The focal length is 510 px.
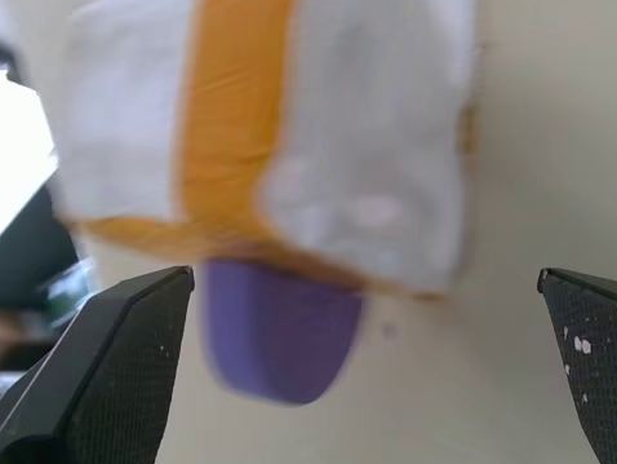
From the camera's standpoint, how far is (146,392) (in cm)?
7.6

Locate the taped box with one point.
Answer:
[293,100]

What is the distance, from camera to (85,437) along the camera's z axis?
0.06 meters

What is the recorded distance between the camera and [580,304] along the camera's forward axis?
0.284 ft

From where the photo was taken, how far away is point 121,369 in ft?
0.23

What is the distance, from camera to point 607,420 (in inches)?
3.07

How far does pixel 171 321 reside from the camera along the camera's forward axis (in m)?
0.09

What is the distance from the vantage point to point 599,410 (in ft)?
0.26
